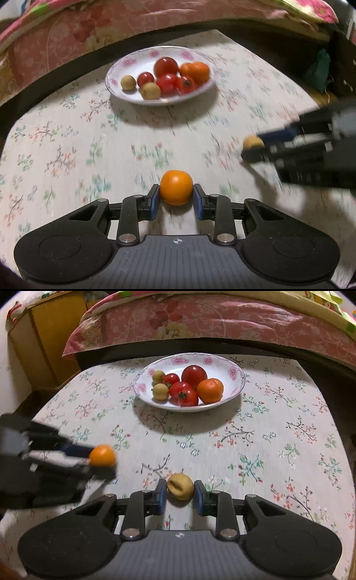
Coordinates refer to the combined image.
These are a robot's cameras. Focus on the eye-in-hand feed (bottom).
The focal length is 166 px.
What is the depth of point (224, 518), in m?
0.069
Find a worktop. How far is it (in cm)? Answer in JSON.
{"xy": [277, 446], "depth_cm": 19.0}
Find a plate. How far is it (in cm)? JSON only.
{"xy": [237, 384], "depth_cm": 23.5}
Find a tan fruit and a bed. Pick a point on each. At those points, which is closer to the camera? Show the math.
Tan fruit: at (180, 486), depth ≈ 14.3 cm
Bed: at (200, 320), depth ≈ 27.6 cm
Depths: 14.3 < 27.6
Answer: tan fruit
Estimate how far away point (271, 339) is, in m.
0.251
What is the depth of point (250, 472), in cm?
17.5
